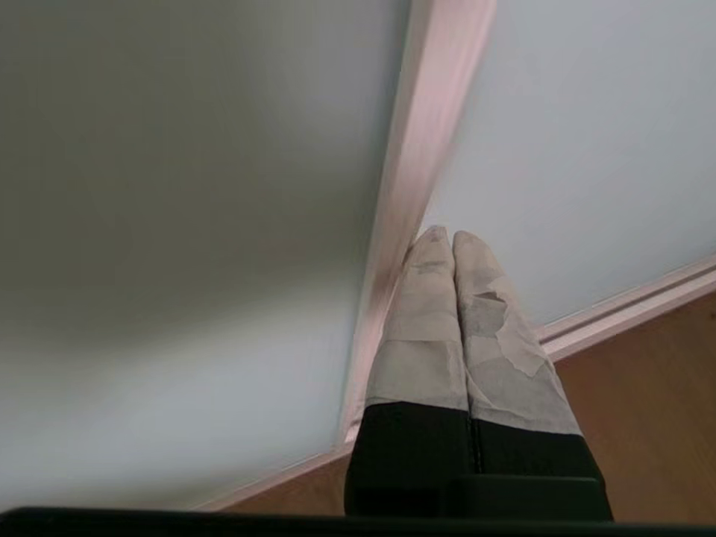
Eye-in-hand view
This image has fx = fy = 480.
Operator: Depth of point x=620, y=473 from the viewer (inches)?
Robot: Approx. 28.5 in.
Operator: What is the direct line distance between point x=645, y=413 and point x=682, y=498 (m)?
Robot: Approx. 0.137 m.
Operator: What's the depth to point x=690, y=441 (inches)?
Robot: Approx. 29.9 in.
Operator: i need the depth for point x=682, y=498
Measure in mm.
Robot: Approx. 717 mm.
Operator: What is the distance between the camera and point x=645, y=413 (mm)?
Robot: Approx. 774 mm.
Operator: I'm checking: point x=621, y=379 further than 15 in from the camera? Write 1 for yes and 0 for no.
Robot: 1
